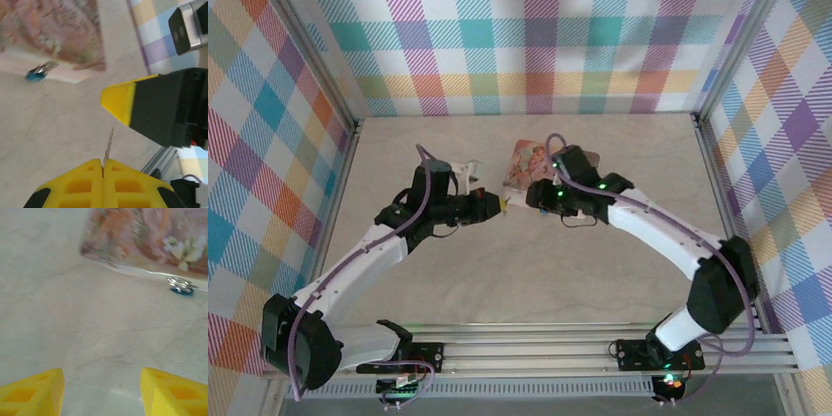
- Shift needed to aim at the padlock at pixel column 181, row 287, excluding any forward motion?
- Right: 8.6 centimeters, then up: 1.7 centimeters.
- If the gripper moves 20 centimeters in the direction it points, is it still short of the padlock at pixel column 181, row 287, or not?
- No.
